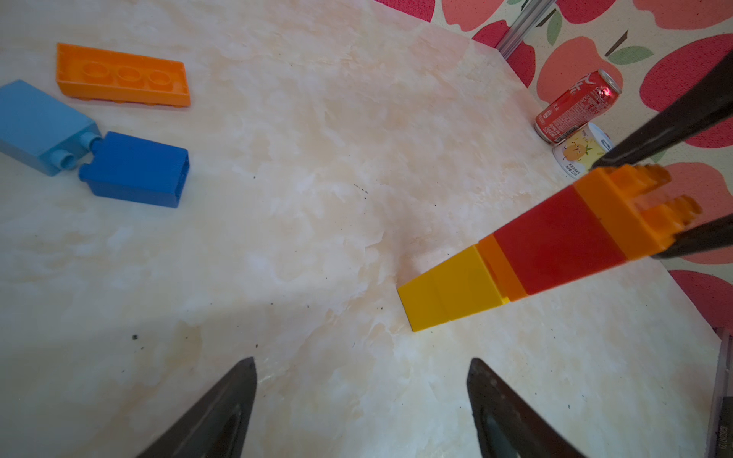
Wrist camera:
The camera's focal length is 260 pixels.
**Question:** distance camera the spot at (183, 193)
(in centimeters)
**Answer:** It's about 16.1 centimeters away.

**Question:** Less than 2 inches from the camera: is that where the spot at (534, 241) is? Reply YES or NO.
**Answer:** NO

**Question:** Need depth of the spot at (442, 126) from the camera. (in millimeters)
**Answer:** I'd say 349 millimeters.

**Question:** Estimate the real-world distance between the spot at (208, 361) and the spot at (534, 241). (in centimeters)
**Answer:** approx 16.4 centimeters

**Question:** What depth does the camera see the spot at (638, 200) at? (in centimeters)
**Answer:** The depth is 8.5 centimeters.

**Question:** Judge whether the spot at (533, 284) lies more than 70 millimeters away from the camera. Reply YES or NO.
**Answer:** YES

